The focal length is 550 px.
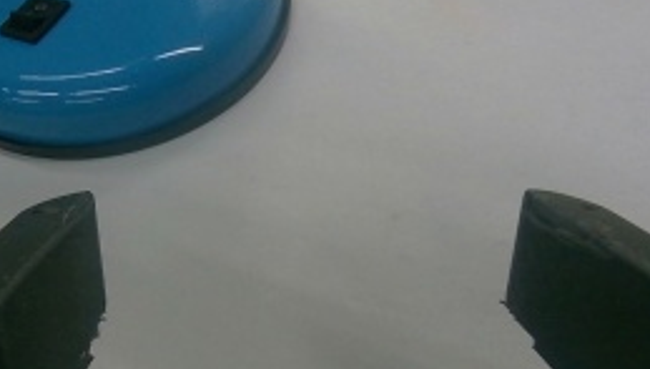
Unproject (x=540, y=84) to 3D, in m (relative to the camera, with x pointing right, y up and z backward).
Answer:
(0.074, 0.034, -0.201)

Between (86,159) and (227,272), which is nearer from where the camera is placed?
(227,272)

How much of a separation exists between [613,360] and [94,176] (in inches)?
6.00

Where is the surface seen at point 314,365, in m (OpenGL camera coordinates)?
(-0.003, -0.048, -0.142)

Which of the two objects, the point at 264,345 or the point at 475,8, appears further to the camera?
the point at 475,8

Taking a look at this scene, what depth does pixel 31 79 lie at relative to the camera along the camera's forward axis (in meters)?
0.166

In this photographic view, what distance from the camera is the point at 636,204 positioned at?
0.573 ft

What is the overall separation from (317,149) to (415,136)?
0.107ft

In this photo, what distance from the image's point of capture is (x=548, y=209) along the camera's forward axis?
92 mm

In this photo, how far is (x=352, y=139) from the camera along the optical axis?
7.30 inches

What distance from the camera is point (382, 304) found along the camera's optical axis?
152mm

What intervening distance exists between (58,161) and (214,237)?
0.063m

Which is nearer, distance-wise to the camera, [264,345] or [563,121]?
[264,345]

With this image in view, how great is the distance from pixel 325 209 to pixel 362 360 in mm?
48

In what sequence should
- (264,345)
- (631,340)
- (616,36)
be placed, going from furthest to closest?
(616,36)
(264,345)
(631,340)

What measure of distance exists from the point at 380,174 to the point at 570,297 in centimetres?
9.6

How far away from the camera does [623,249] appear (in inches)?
3.13

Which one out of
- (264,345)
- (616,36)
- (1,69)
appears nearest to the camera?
(264,345)

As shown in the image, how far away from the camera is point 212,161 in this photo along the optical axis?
178 millimetres

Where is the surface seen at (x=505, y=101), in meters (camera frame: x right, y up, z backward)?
(0.061, 0.028, -0.196)

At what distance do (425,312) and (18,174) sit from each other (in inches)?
5.41

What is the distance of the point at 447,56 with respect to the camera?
208 millimetres

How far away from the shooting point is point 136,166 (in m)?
0.176
